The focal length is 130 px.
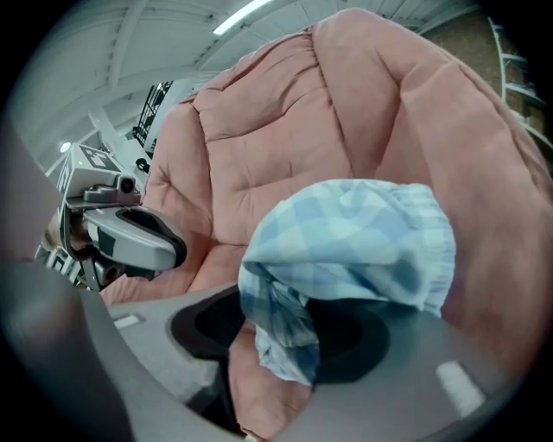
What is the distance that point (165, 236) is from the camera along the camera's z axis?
0.094 meters

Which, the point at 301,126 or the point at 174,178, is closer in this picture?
the point at 301,126

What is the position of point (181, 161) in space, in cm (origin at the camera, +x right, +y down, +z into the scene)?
(-25.9, -15.9, 28.9)

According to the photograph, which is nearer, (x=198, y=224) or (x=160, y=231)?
(x=160, y=231)

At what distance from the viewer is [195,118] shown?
0.990ft

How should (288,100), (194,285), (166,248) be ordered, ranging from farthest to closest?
(194,285)
(288,100)
(166,248)

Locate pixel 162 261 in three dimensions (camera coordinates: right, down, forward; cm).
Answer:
(-9.2, 3.3, 8.3)

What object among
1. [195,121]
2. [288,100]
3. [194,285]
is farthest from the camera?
[195,121]

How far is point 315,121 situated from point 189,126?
35.7 cm

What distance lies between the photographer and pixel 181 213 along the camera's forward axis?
0.284m

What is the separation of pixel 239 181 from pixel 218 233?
0.499 ft

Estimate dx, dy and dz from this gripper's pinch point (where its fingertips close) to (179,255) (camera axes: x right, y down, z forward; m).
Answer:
(-0.074, -0.023, -0.015)

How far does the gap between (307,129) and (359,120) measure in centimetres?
10.1

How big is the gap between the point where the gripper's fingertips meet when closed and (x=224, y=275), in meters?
0.212

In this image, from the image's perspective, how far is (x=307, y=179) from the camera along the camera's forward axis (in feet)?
0.772

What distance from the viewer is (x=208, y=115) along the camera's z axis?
0.919 ft

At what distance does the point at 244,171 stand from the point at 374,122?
27.5cm

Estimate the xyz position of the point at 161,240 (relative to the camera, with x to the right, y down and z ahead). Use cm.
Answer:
(-9.5, 1.7, 8.6)

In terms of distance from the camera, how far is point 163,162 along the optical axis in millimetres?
268

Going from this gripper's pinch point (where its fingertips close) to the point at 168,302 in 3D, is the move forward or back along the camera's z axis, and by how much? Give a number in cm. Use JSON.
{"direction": "back", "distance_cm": 6.0}

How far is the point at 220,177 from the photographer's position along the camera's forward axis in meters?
0.324

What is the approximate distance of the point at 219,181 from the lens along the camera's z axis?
327 millimetres

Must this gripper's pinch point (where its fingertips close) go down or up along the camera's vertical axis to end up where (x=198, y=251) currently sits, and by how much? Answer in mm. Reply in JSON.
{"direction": "down", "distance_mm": 27}

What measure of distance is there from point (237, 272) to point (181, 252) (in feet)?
0.673

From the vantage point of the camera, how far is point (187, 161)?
29.7 cm

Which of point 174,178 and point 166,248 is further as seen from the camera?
point 174,178

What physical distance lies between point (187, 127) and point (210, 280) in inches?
16.87
